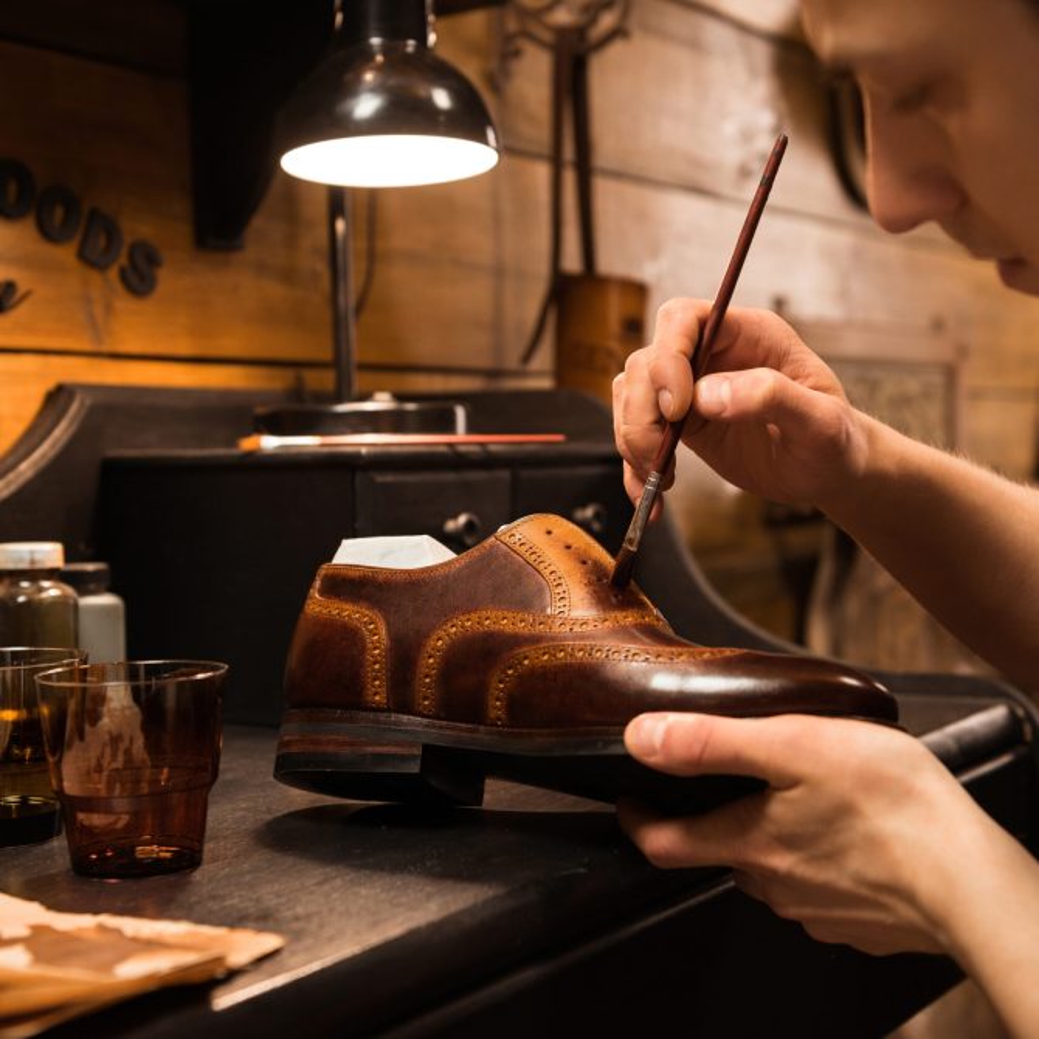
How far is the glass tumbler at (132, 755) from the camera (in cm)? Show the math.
Opposite edges: (129, 661), (129, 878)
Real size parallel to the image plane ≈ 11.6 cm
Size in pixels = 878 − 661 = 217 px
Focal length ≈ 1360 px
Distance from the camera = focal length × real size ÷ size in pixels = 1360 × 11.6 ÷ 217 = 72.7 cm
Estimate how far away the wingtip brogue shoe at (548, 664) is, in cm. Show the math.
Opposite edges: (285, 675), (893, 695)
Real size parallel to the image plane ≈ 35.7 cm
Size in pixels = √((893 − 285)² + (695 − 675)²) = 608 px
Distance from the camera = focal length × real size ÷ size in pixels = 1360 × 35.7 ÷ 608 = 79.9 cm
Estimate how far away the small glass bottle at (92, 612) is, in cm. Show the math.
Opposite edges: (87, 562), (110, 662)
Real size parallel to the image plane ≈ 8.4 cm
Size in pixels = √((110 − 87)² + (662 − 562)²) = 103 px
Distance from the camera = focal length × real size ÷ size in pixels = 1360 × 8.4 ÷ 103 = 110.9 cm
